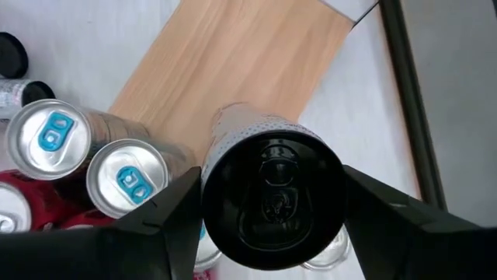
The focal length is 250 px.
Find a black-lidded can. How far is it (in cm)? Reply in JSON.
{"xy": [275, 189], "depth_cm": 9.4}
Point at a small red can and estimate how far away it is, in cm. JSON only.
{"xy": [92, 218], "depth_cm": 18.1}
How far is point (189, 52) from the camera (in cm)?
30.0
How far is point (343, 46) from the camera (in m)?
0.36
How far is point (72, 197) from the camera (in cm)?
19.5
